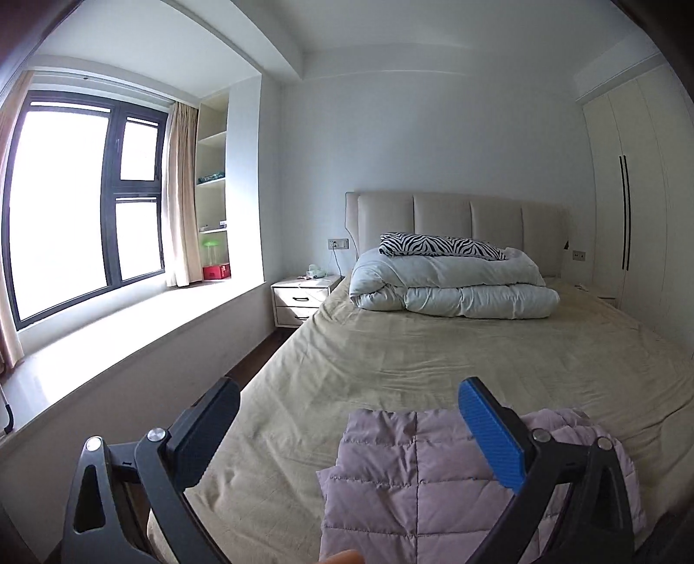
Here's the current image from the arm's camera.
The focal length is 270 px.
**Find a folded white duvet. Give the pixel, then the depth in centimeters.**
(451, 286), 105 cm

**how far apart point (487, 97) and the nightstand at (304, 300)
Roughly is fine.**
227 cm

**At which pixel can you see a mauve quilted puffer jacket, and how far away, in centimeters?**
(412, 482), 27 cm

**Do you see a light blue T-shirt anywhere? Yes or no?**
no

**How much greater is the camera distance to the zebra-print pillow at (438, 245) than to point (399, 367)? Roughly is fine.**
40 cm

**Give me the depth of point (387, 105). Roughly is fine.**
177 cm

